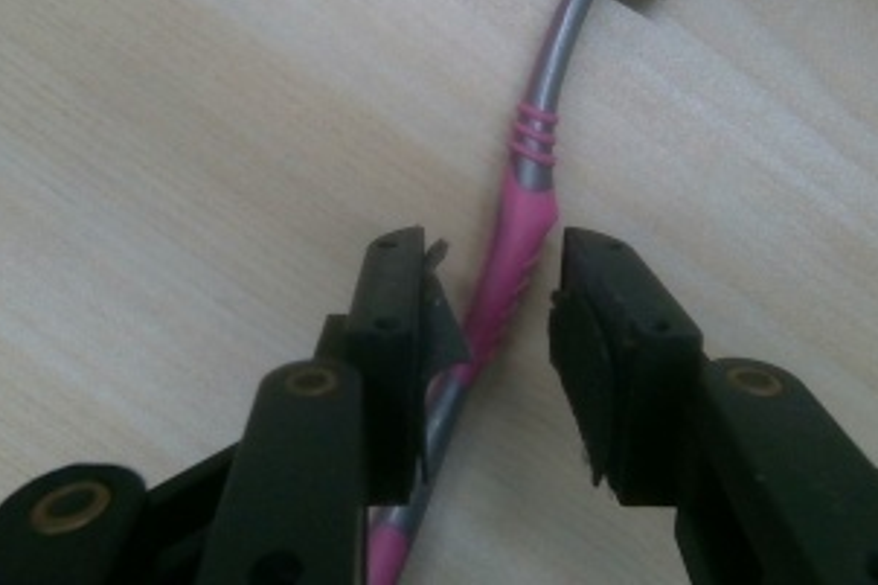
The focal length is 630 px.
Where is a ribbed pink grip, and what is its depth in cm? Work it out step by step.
Pixel: (527, 213)
Opposite edges: (483, 366), (532, 192)
Span in pixels = √((532 − 483)² + (366 − 192)²) = 181 px
True span ≈ 3.5 cm
Depth = focal length × true span / span in pixels = 630 × 3.5 / 181 = 12.2 cm
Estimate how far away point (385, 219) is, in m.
0.13
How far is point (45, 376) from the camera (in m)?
0.14
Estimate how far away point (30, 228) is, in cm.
13.3
